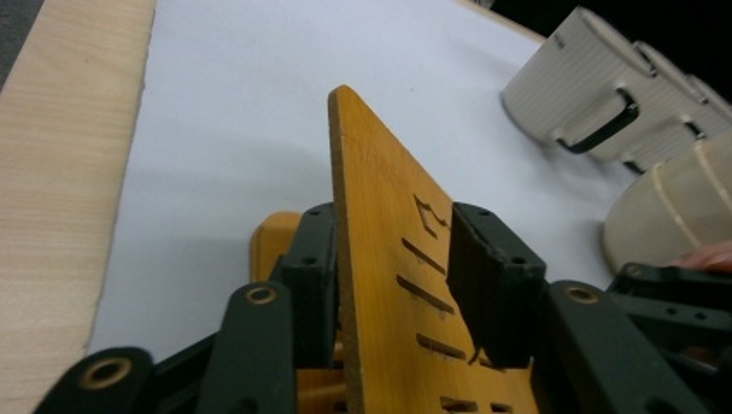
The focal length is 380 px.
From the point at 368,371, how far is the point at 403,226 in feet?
0.179

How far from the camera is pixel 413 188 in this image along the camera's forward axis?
0.154m

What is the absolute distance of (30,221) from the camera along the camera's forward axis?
0.150 m

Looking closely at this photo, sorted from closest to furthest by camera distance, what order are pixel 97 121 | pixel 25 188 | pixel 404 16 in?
pixel 25 188 < pixel 97 121 < pixel 404 16

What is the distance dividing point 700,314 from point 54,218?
0.283 meters

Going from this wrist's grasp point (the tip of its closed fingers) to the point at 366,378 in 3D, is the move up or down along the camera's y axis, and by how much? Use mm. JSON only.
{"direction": "down", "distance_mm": 22}

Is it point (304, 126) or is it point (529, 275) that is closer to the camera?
point (529, 275)

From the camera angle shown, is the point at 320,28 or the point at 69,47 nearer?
the point at 69,47

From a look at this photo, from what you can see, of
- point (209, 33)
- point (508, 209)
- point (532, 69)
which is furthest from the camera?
point (532, 69)

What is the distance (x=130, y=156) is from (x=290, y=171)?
74mm

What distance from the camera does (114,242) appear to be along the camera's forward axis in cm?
14.3

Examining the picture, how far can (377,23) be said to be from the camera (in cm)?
34.6

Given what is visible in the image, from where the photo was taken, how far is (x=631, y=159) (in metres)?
0.383

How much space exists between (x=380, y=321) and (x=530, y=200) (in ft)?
0.847

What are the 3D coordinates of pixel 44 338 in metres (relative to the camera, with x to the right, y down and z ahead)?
(-0.112, 0.046, 0.130)

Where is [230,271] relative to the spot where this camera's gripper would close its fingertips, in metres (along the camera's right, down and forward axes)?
(-0.066, 0.019, 0.043)

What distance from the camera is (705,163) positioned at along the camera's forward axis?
23.7 centimetres

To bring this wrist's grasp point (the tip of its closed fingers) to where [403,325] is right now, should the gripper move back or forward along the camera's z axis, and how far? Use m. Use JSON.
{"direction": "back", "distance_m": 0.030}

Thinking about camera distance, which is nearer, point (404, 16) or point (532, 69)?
point (532, 69)

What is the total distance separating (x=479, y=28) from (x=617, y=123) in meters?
0.249

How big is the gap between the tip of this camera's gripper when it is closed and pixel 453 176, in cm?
16.5

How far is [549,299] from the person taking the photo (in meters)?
0.068

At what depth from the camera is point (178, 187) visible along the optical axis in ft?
0.547

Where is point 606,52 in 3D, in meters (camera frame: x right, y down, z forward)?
(0.189, -0.121, 0.290)

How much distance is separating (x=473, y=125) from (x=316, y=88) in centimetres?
14.6

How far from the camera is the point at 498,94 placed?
38.3cm

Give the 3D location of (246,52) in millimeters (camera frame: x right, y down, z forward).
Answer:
(-76, -99, 237)
